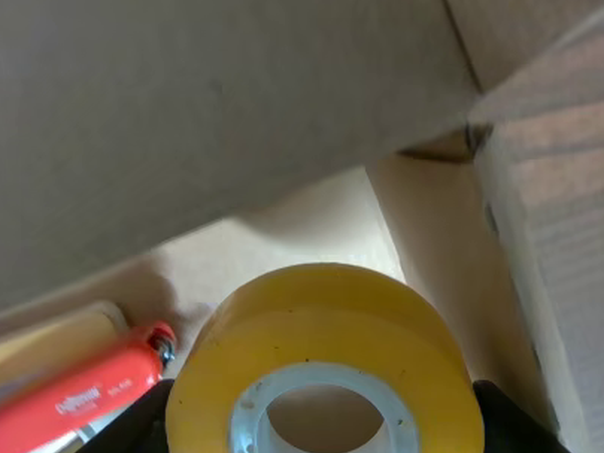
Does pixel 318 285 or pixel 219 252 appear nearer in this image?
pixel 318 285

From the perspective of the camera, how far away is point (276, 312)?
0.250ft

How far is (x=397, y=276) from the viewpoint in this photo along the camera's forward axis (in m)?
0.160

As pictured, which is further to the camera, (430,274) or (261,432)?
(430,274)

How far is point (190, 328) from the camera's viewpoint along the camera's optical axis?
16.3 cm

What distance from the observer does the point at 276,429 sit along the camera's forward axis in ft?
0.297

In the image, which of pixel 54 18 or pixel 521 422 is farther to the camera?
pixel 54 18

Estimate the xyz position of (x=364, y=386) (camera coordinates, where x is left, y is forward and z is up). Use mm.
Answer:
(-10, 76, -26)

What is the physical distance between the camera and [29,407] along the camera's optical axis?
0.135 m

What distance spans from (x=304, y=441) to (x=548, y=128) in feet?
0.419

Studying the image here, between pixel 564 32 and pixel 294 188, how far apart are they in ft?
0.328

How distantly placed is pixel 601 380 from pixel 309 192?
5.16 inches

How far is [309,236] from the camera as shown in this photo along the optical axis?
15.9 cm

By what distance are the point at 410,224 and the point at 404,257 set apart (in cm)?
1.8

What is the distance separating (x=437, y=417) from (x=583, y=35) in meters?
0.138

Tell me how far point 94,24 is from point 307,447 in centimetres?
13.2

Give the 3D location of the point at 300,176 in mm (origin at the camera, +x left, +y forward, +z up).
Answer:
(0, 155, 16)

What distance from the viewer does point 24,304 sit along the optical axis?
0.523ft

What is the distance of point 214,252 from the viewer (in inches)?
6.26

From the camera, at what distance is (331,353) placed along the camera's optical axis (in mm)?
75

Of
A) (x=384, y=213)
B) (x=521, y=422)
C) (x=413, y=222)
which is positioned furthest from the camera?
(x=384, y=213)

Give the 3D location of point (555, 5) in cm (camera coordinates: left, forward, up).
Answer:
(-8.0, 15.0, 7.0)

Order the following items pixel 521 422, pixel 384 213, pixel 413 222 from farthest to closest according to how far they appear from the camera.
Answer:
pixel 384 213, pixel 413 222, pixel 521 422
